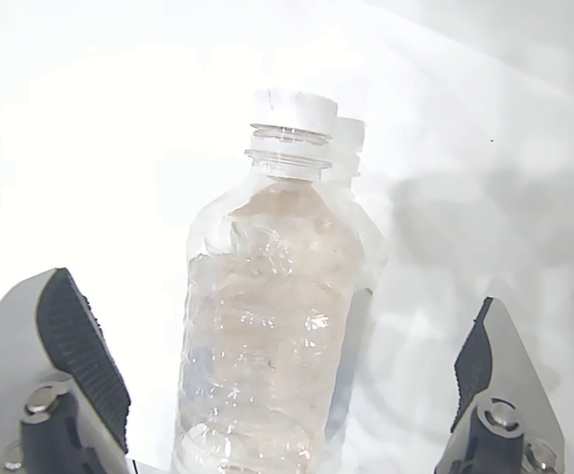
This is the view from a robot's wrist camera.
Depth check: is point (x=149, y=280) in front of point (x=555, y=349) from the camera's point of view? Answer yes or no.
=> No.
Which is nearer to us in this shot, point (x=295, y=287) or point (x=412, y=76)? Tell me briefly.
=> That would be point (x=295, y=287).
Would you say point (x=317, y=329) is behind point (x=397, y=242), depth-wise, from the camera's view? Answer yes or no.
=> No.
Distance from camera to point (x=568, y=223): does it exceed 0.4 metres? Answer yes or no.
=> No.
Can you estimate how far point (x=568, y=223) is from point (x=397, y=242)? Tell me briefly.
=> About 0.064 metres apart.
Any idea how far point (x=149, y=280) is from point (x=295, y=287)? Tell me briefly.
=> That's roughly 0.109 metres.
